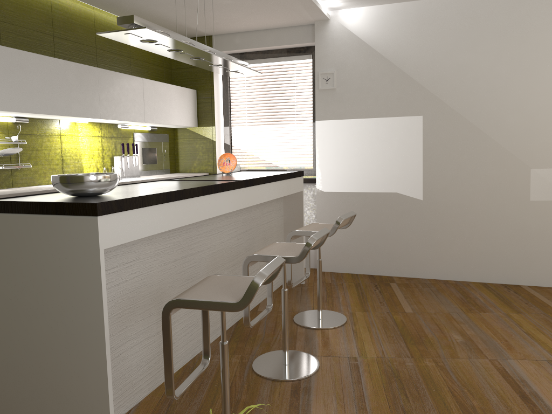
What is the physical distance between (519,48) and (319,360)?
3.39 metres

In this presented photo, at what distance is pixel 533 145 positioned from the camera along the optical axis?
444cm

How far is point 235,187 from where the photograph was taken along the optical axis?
3187 millimetres

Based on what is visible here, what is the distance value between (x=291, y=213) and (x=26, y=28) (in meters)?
2.76

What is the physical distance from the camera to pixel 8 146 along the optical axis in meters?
3.63

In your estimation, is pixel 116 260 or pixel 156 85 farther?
pixel 156 85

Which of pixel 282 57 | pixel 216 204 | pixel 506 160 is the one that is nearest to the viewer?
pixel 216 204

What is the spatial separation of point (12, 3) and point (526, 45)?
14.3 feet

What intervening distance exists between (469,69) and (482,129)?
1.90ft

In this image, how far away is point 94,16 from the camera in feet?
14.7

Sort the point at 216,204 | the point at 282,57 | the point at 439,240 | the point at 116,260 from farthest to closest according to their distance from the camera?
the point at 282,57 > the point at 439,240 > the point at 216,204 > the point at 116,260

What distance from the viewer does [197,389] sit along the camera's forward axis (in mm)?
2702

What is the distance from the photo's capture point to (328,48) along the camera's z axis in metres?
4.97

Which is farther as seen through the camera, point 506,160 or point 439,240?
point 439,240

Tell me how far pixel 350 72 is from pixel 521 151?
181cm

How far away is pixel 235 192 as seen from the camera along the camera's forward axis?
3.20 m

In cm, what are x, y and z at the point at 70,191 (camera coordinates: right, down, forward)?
(-95, -7, 222)

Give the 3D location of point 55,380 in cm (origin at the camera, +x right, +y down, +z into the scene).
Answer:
(-98, 77, 212)

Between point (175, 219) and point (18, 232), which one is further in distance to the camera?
point (175, 219)

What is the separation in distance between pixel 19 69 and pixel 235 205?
5.86 ft

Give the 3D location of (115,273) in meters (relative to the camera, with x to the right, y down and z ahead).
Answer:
(-0.79, 0.33, 2.37)

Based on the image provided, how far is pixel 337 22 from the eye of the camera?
4.91m

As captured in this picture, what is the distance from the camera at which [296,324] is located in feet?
12.1
